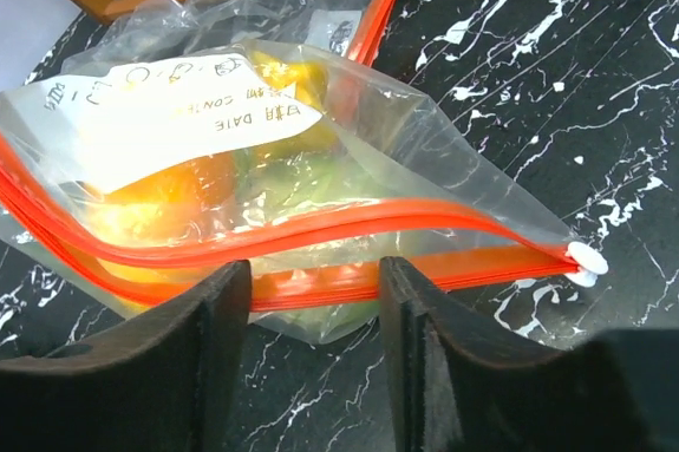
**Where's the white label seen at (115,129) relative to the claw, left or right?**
left

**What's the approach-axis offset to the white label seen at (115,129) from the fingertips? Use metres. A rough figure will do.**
0.04 metres

